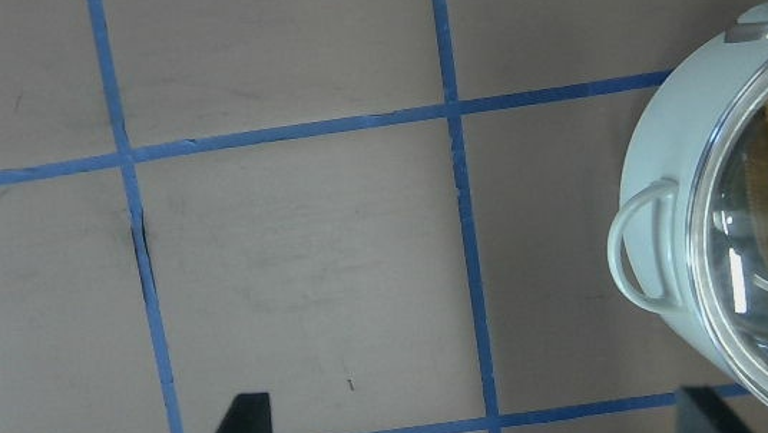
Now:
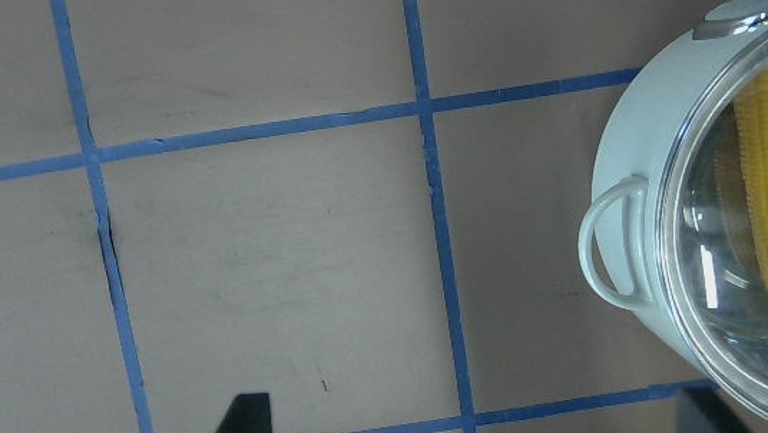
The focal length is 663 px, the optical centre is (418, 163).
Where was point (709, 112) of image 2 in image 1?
[742, 115]
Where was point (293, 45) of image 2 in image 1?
[323, 47]
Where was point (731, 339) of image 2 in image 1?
[761, 344]
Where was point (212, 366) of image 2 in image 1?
[241, 363]
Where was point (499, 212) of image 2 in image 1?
[526, 215]
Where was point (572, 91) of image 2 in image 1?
[600, 93]
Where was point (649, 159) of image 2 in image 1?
[680, 162]
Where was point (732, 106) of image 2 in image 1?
[764, 110]
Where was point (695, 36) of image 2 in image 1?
[727, 39]
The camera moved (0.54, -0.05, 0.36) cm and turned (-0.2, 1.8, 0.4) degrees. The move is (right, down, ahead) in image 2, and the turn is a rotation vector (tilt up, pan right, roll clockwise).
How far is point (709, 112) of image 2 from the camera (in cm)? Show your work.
Same point in image 1: (742, 115)
Lens distortion: small
Without the rotation = (742, 115) rotated by (0.2, -1.8, -0.4) degrees = (716, 111)
Shift in x = 716 - 709 = 7 px, too small to triangulate
Depth by eye ≈ 33.9 cm
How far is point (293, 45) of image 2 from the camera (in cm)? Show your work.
Same point in image 1: (323, 47)
Lens distortion: small
Without the rotation = (323, 47) rotated by (0.2, -1.8, -0.4) degrees = (301, 45)
Shift in x = 301 - 293 = 8 px, too small to triangulate
Depth by eye ≈ 46.4 cm
